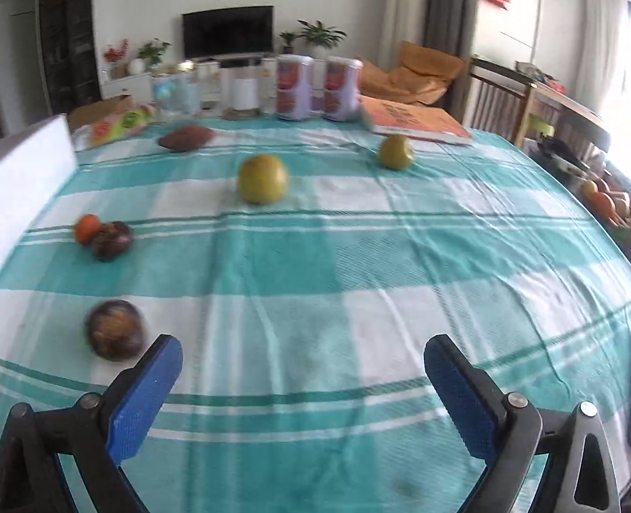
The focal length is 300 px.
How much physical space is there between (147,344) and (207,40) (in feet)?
9.568

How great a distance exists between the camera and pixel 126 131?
0.411 m

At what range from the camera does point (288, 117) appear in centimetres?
48.0

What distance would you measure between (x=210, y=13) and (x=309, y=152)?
8.861ft

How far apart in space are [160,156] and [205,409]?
1.181 ft

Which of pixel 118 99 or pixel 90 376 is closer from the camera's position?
pixel 90 376

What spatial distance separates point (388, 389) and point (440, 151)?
414mm

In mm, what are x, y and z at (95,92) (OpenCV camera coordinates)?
(-2224, -1680, 2030)

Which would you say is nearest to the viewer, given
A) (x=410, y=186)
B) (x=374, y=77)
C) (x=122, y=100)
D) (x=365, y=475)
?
(x=365, y=475)

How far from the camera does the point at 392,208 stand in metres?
0.295

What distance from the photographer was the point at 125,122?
1.345 ft

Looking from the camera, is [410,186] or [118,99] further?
[118,99]

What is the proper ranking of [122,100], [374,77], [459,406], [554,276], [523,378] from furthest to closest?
[122,100] → [374,77] → [554,276] → [523,378] → [459,406]

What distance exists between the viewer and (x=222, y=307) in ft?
0.631

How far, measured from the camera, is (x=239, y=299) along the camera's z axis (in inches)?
7.80

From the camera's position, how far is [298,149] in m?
0.390

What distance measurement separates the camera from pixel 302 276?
220 millimetres

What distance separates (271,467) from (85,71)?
3468 mm

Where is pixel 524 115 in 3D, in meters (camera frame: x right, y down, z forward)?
(1.336, -0.882, 1.356)

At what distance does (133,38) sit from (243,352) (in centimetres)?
322.6

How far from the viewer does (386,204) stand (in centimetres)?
30.1

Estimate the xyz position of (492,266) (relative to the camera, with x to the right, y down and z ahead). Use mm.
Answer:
(168, 10, 243)

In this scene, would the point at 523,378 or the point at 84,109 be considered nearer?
the point at 523,378
